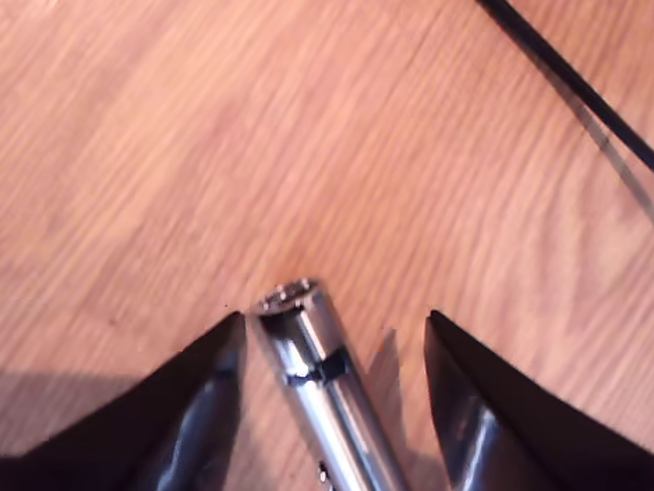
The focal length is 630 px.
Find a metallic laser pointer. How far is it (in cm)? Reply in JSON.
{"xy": [296, 320], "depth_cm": 13.4}
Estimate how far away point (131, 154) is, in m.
0.134
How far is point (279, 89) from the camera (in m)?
0.146
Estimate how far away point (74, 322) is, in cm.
13.1
